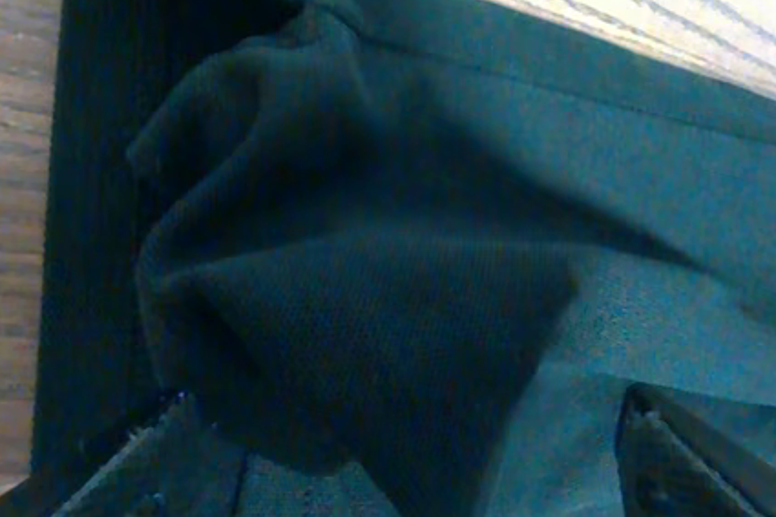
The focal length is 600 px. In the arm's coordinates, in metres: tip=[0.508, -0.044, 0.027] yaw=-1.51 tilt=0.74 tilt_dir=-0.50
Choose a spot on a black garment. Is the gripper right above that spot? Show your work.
Black garment: pixel (459, 221)
Where the gripper would land: (371, 407)
Error right in the picture ≈ 0.032 m
Error up in the picture ≈ 0.037 m
Picture right, in the arm's axes = (cos(yaw), sin(yaw)) = (cos(-1.51), sin(-1.51)) = (0.061, -0.998)
Picture up, in the arm's axes = (-sin(yaw), cos(yaw)) = (0.998, 0.061)
Move = error right · picture right + error up · picture up = 0.032 · (0.061, -0.998) + 0.037 · (0.998, 0.061) = (0.039, -0.030) m
New position = tip + move = (0.508, -0.044) + (0.039, -0.030) = (0.547, -0.074) m
Distance to move = √(0.039² + (-0.030)²) = 0.049 m
Lined up (within 0.02 m)? 0.049 ≥ 0.02, so no
